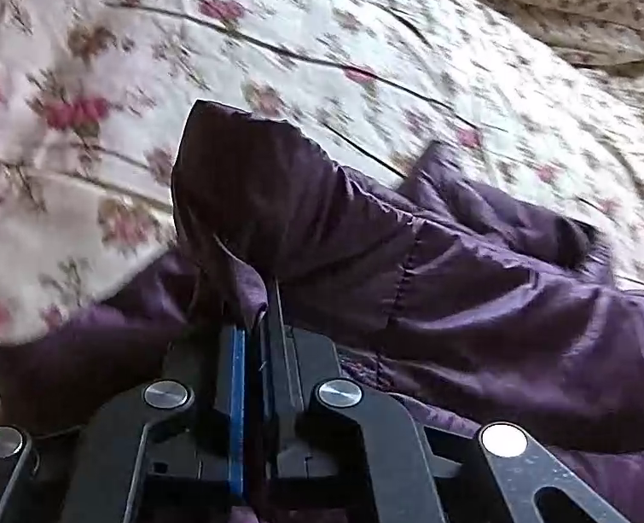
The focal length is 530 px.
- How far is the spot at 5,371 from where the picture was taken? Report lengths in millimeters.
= 137
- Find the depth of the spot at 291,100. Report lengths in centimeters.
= 29.0
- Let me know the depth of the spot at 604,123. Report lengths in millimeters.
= 689
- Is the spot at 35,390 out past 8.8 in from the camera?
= No
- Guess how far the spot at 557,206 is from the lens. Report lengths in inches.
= 15.6
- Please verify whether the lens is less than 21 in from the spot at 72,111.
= Yes
